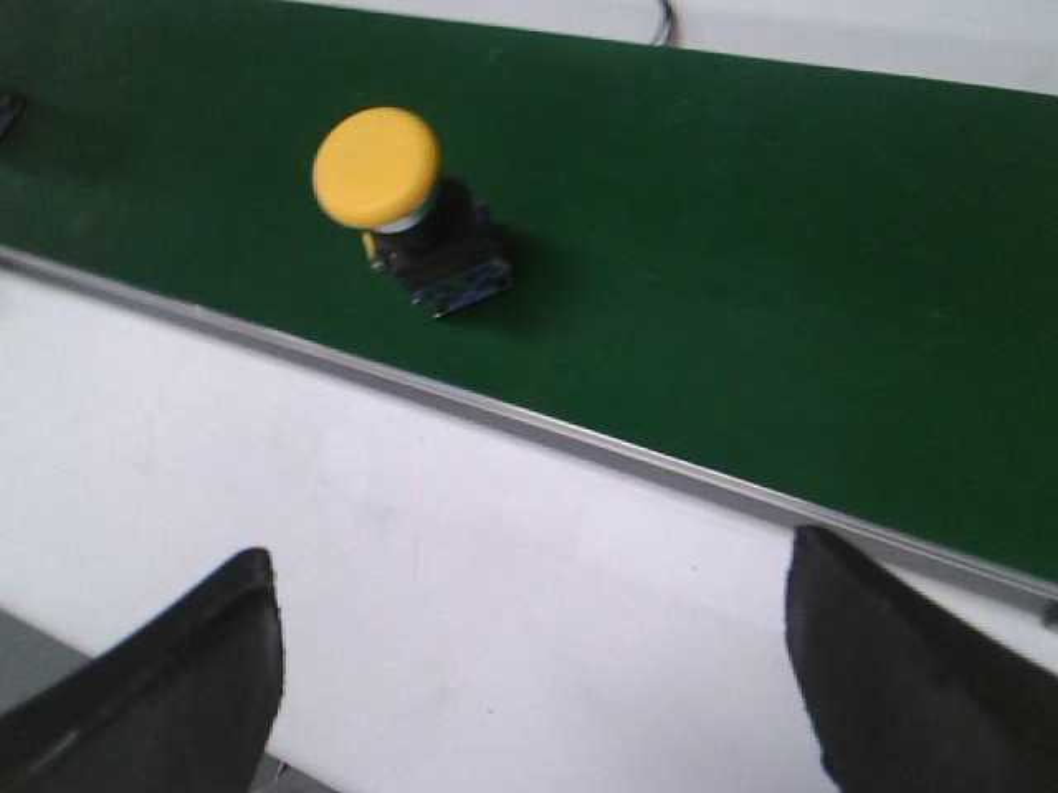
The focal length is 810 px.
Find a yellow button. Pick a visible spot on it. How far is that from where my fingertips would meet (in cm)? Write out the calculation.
Where the fingertips would meet: at (538, 598), depth: about 11.7 cm
Yellow button: at (376, 166), depth: about 21.6 cm
Forward = object depth - fingertip depth = 21.6 - 11.7 = 9.9 cm
Right of the fingertips: about -4.3 cm
Down from the fingertips: about -8.9 cm
Straight-line distance = sqrt(forward^2 + right^2 + down^2) = sqrt(9.9^2 + (-4.3)^2 + (-8.9)^2) = 14.0 cm
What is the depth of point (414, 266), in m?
0.252
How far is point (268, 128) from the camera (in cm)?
32.9
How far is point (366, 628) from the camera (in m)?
0.324
